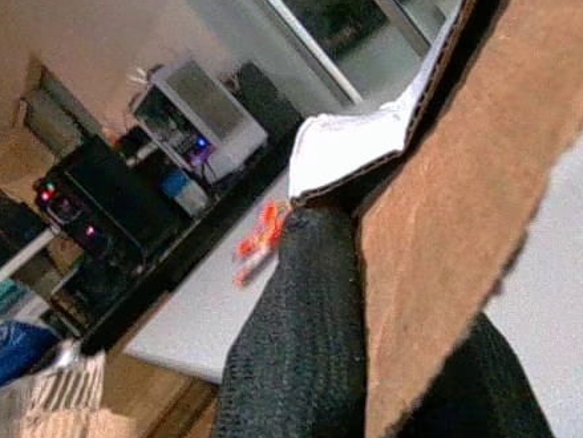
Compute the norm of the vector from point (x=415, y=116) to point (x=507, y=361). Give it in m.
0.035 m.

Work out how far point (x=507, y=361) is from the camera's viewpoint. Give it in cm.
7.0 cm.

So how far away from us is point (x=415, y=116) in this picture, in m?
0.075 m.

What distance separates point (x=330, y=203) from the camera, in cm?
9.4 cm.

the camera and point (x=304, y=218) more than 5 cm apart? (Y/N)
Y.

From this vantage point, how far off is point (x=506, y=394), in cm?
6.6 cm.

